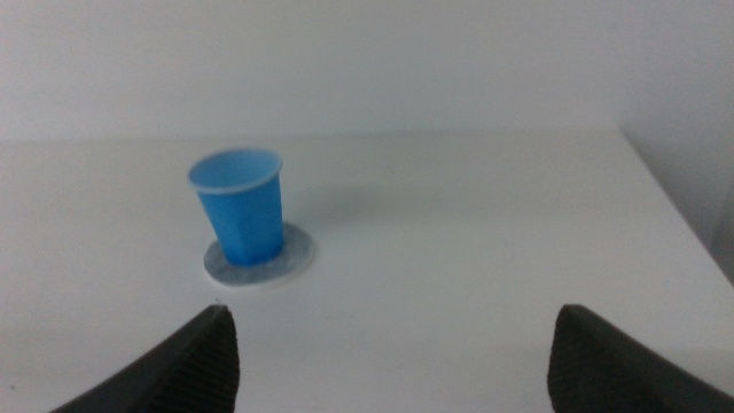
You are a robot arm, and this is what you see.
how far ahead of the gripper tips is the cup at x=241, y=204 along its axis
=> 25.0 cm
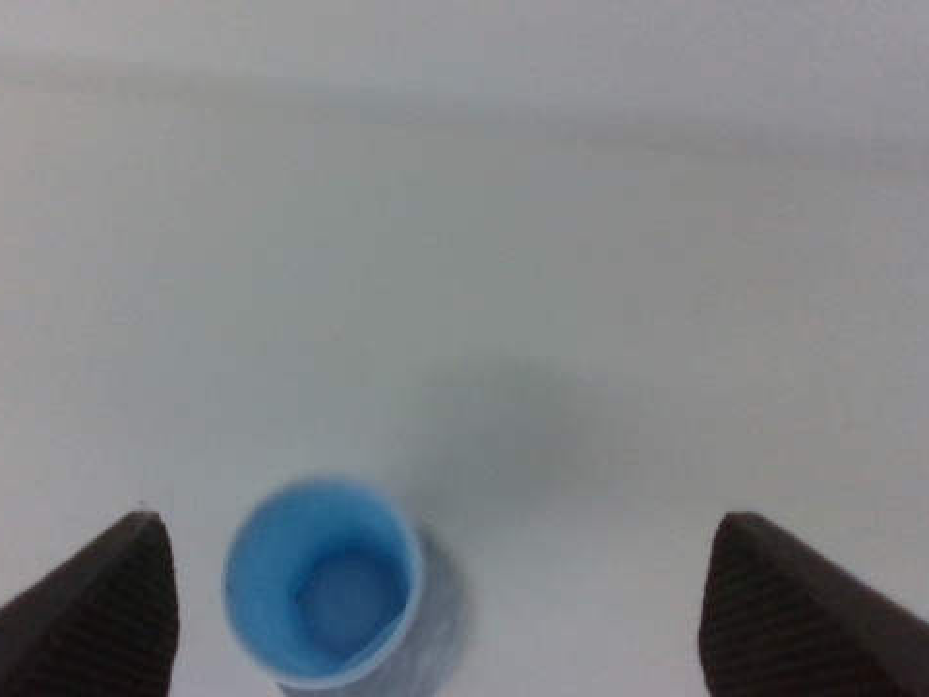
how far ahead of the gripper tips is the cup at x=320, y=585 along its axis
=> 21.2 cm
